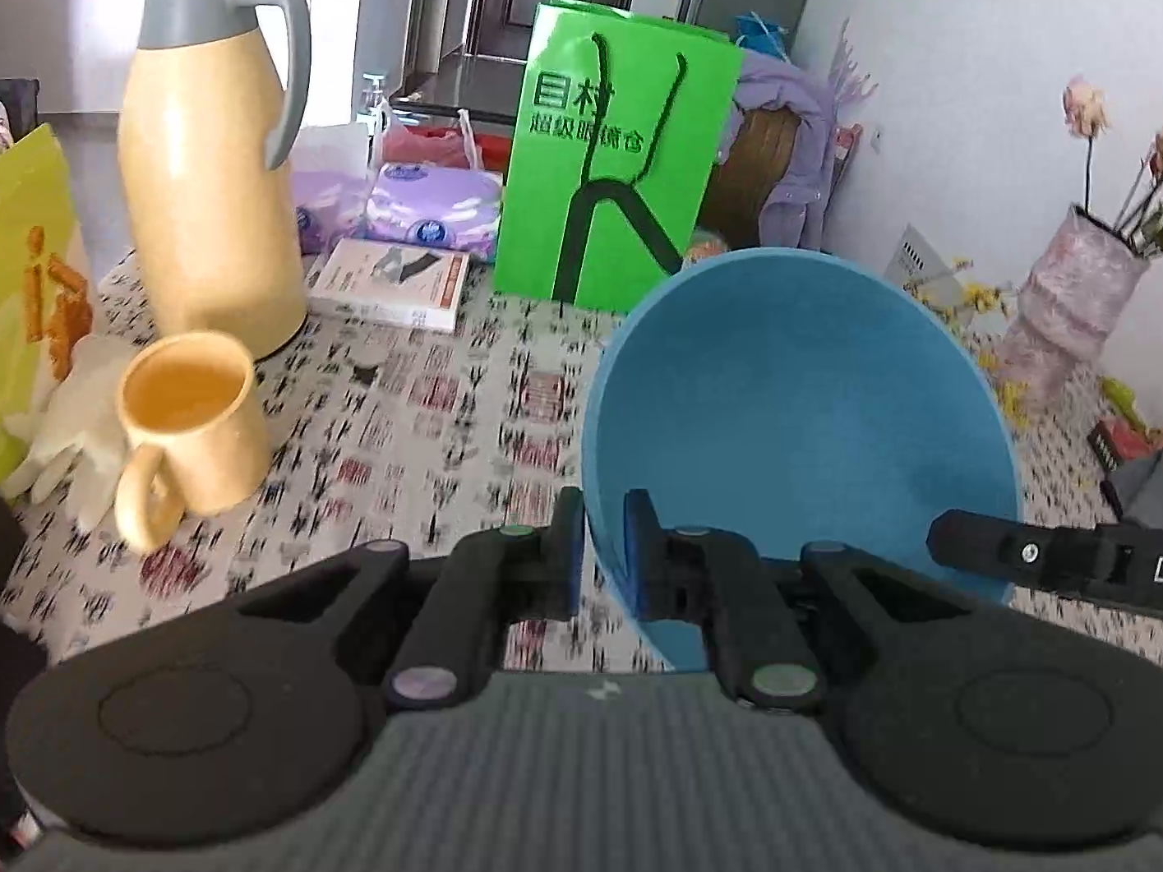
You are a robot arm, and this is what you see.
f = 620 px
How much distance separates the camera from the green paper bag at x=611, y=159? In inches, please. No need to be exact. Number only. 20
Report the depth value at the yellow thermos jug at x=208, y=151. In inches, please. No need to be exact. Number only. 13
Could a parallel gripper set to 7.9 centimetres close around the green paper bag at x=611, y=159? No
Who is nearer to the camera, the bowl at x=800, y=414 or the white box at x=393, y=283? bowl
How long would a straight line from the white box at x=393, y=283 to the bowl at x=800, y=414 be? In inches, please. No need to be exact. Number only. 16
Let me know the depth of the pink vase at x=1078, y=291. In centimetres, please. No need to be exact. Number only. 54
